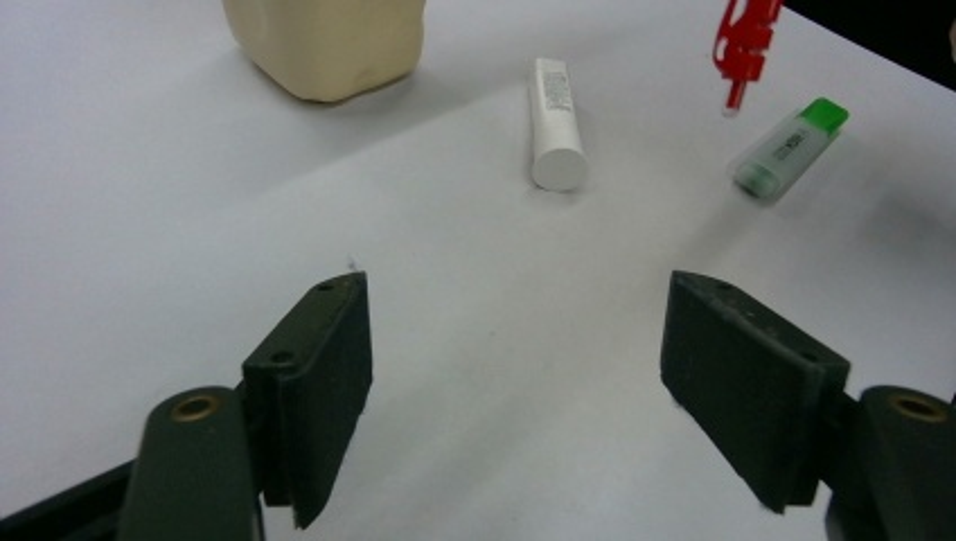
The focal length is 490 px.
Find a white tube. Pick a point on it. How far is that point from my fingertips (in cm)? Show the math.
Where the fingertips would meet: pixel (519, 303), depth: about 11.4 cm
White tube: pixel (560, 165), depth: about 23.5 cm
Ahead = object depth - fingertip depth = 23.5 - 11.4 = 12.1 cm
Right of the fingertips: about 3.0 cm
Down from the fingertips: about -5.8 cm
Distance = sqrt(ahead^2 + right^2 + down^2) = sqrt(12.1^2 + 3.0^2 + (-5.8)^2) = 13.7 cm
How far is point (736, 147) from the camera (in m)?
0.299
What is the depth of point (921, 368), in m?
0.219
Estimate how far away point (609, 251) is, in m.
0.230
